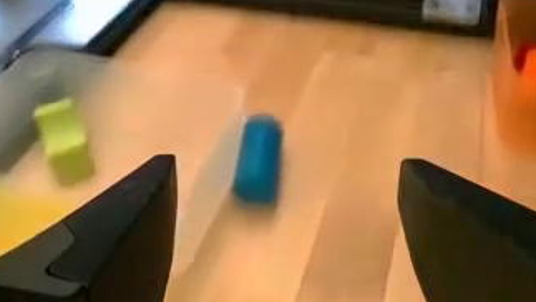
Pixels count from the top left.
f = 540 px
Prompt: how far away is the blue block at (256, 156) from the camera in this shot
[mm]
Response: about 364 millimetres

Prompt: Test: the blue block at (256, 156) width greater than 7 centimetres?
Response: no

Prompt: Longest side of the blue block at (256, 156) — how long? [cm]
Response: about 7 centimetres

